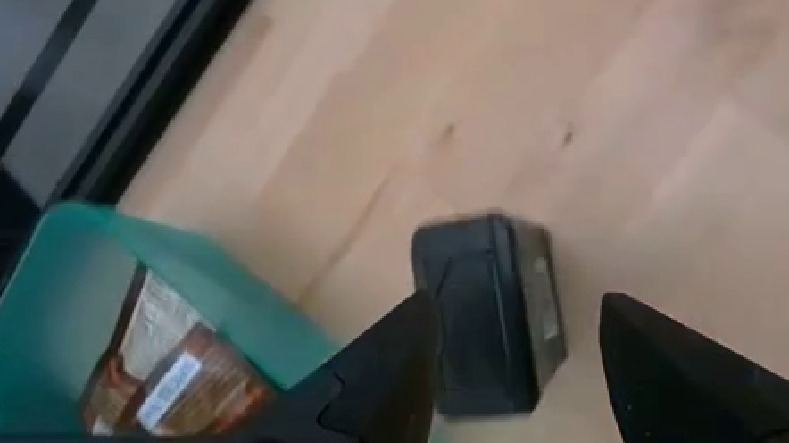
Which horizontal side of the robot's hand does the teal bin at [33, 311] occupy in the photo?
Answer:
Left
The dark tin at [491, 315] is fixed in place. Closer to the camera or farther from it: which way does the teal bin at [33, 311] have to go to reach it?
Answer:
Closer
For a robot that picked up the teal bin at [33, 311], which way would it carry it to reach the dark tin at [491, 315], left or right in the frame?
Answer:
Right
